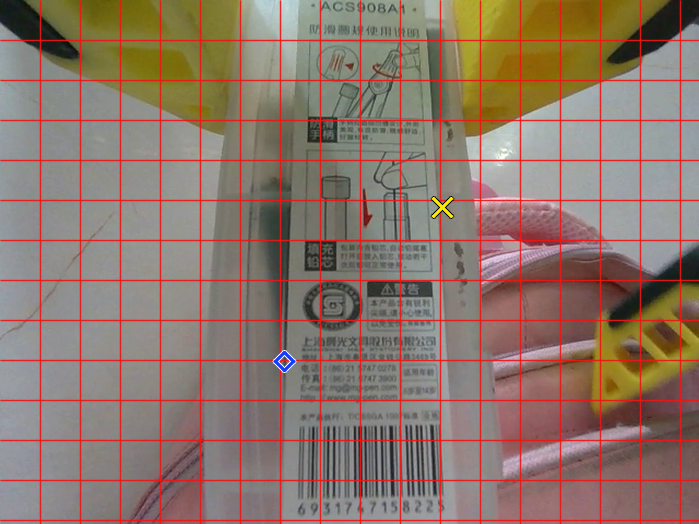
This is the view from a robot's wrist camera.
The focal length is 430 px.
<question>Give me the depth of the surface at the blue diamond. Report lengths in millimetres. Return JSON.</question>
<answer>{"result_mm": 68}</answer>
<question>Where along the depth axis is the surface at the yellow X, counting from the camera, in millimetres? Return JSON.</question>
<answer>{"result_mm": 74}</answer>
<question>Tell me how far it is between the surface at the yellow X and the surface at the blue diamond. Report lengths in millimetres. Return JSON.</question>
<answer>{"result_mm": 37}</answer>
